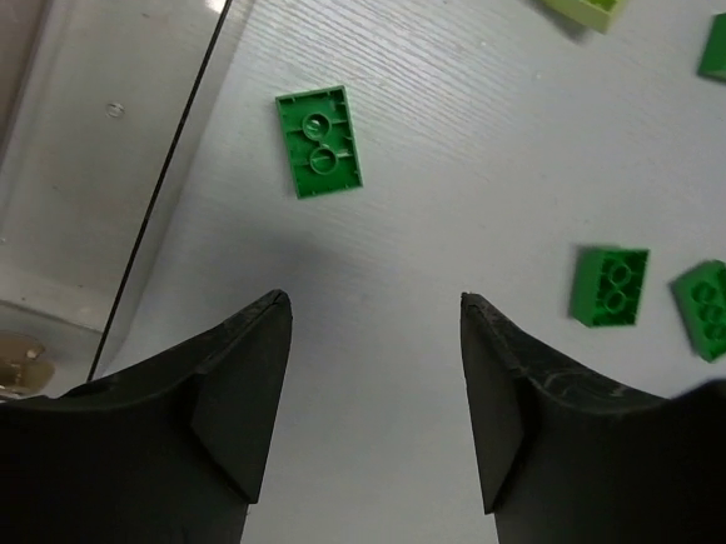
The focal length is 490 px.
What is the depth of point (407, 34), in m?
0.243
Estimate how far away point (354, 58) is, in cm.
24.2
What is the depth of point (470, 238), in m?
0.279
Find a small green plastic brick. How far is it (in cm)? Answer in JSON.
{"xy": [316, 118], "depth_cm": 23.1}
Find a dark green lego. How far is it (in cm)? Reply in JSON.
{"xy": [610, 274], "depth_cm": 27.8}
